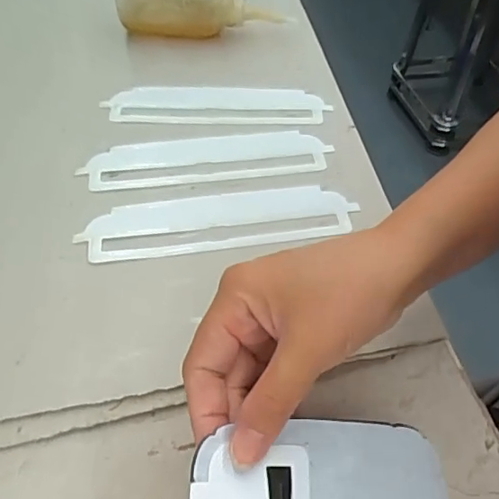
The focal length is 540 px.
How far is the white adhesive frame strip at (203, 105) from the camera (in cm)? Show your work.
Endpoints: (99, 105), (332, 105)
Physical size ~ 20.4 cm
Size in the image = 332 - 99 = 233 px
Depth = focal length * physical size / size in the image = 540 * 20.4 / 233 = 47.3 cm
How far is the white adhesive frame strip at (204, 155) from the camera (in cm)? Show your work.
Endpoints: (75, 171), (333, 147)
Physical size ~ 20.4 cm
Size in the image = sqrt((333 - 75)**2 + (171 - 147)**2) = 259 px
Depth = focal length * physical size / size in the image = 540 * 20.4 / 259 = 42.5 cm
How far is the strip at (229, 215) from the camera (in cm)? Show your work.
Endpoints: (73, 240), (358, 204)
Physical size ~ 20.3 cm
Size in the image = sqrt((358 - 73)**2 + (240 - 204)**2) = 287 px
Depth = focal length * physical size / size in the image = 540 * 20.3 / 287 = 38.2 cm
